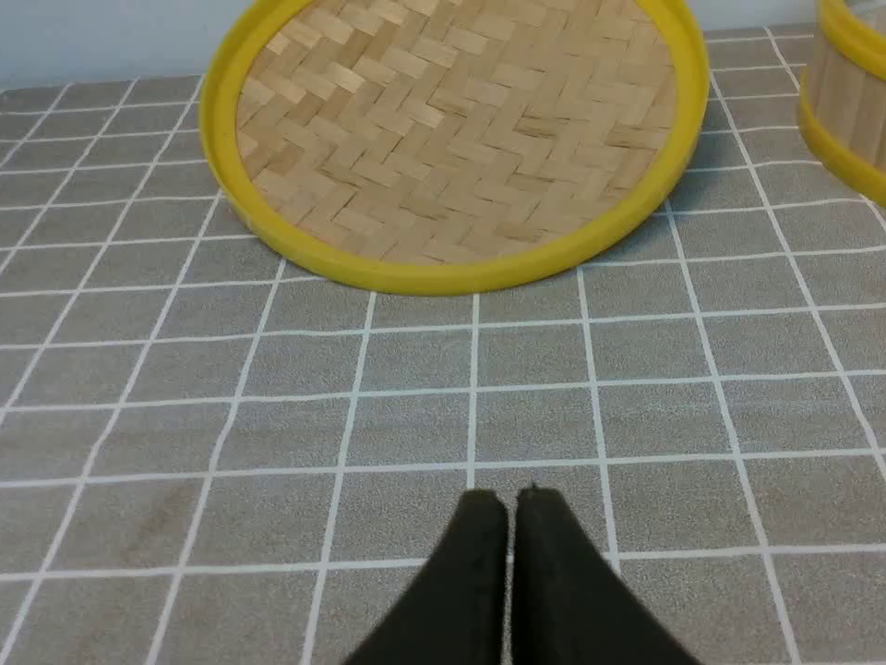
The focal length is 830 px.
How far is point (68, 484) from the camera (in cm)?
31.1
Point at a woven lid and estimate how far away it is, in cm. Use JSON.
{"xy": [453, 139], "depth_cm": 45.1}
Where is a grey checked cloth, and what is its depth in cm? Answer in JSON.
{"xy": [544, 387], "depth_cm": 33.2}
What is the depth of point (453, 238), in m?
0.40
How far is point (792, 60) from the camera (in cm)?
53.6
